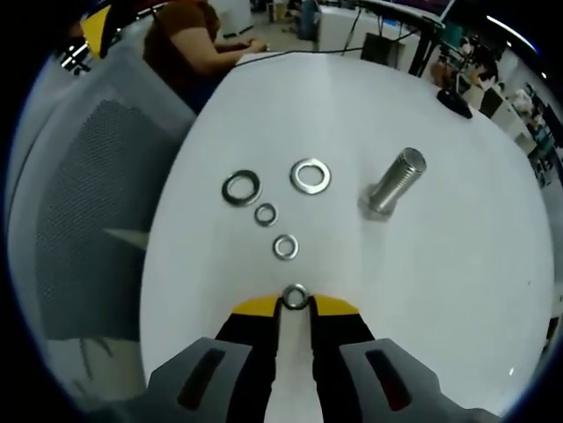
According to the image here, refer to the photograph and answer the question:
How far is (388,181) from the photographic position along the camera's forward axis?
0.11 metres

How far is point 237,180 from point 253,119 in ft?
0.28

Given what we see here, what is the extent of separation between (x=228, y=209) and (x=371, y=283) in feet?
0.42

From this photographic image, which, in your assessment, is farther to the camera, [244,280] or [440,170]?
[440,170]

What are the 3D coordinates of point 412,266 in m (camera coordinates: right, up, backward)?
(0.104, -0.043, -0.127)

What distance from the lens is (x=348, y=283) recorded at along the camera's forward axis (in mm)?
126

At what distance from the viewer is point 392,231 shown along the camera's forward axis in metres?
0.14

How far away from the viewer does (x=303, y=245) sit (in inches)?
5.44

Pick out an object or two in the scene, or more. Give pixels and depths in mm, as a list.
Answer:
- small washer (296, 297): 124 mm

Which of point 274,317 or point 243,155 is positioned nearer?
point 274,317

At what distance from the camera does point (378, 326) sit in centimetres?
11.1

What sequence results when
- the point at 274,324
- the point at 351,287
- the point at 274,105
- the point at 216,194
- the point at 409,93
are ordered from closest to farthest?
the point at 274,324, the point at 351,287, the point at 216,194, the point at 274,105, the point at 409,93

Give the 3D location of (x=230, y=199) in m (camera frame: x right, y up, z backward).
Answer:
(-0.048, 0.013, -0.152)

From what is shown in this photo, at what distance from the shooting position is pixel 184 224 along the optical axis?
14.7 centimetres

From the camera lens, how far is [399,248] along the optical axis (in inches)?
5.28

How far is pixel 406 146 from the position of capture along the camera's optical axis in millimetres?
176

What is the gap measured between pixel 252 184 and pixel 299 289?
3.73 inches

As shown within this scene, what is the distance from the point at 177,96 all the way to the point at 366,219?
10.53 inches
